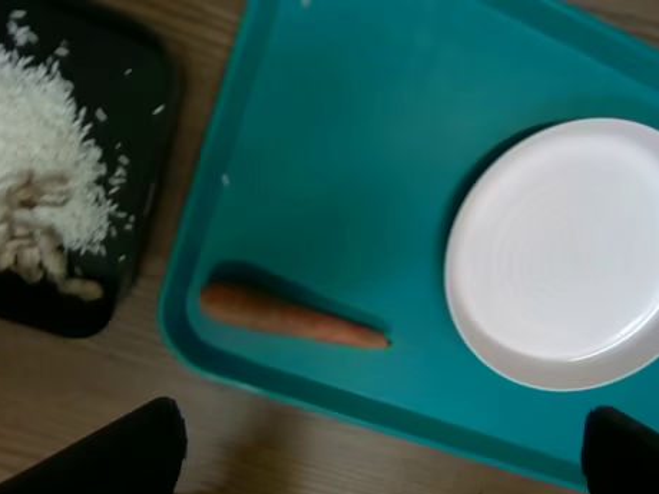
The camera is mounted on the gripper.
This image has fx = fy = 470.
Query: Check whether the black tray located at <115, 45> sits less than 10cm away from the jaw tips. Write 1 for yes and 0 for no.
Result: 0
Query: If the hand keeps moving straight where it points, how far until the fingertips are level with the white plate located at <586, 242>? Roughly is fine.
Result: ~0.22m
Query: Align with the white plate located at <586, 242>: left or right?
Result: right
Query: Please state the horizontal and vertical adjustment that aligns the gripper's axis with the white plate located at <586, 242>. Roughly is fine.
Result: 0.14m right and 0.06m down
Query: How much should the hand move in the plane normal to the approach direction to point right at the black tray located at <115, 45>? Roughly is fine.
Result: 0.16m left and 0.07m up
